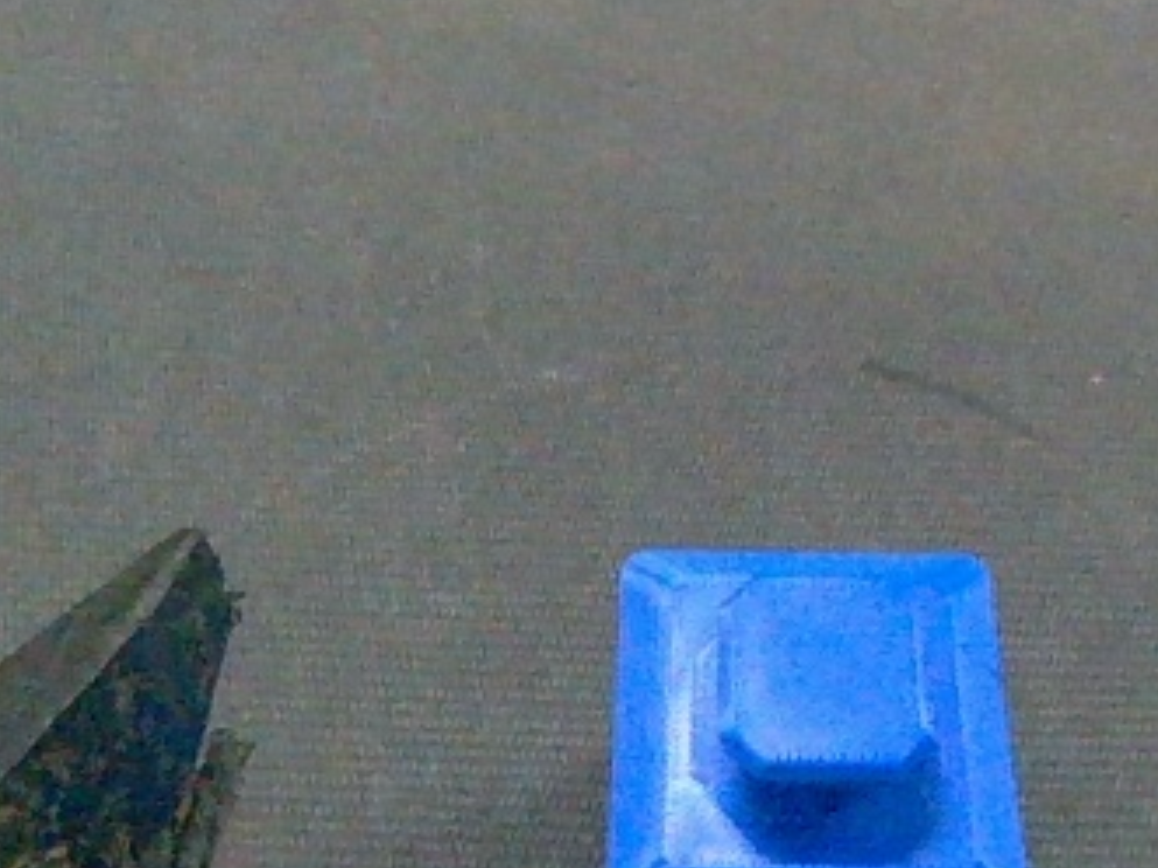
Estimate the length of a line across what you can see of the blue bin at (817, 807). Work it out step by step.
True size ≈ 4.4 cm
Endpoints: (614, 804), (1017, 810)
Apparent size = sqrt((1017 - 614)^2 + (810 - 804)^2) = 403 px
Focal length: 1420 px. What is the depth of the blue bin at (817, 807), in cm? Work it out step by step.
Distance from the camera = focal length * true size / apparent size = 1420 * 4.4 / 403 = 15.5 cm
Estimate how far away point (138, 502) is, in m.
0.259
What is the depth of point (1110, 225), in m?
0.312
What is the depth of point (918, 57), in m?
0.348
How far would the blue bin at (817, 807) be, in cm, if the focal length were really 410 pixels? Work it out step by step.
Distance from the camera = focal length * true size / apparent size = 410 * 4.4 / 403 = 4.5 cm
